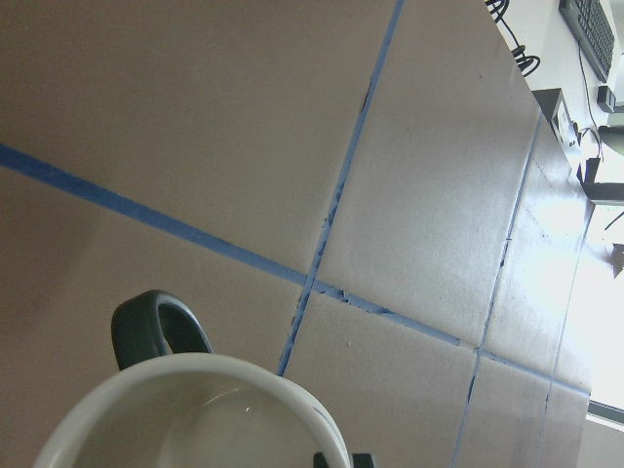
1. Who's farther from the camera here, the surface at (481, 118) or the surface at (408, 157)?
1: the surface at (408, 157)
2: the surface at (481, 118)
2
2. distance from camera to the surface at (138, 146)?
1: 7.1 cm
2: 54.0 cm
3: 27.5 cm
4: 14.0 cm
3
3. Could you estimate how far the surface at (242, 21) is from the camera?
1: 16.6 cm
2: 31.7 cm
2
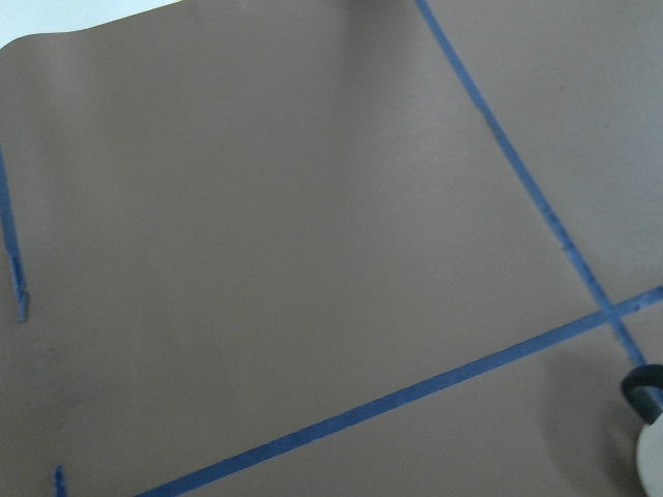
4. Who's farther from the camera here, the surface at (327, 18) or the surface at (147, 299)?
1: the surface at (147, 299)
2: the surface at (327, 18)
2
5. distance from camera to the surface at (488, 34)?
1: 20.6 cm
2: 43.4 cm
2
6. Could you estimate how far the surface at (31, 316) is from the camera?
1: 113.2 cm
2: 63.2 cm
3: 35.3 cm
3
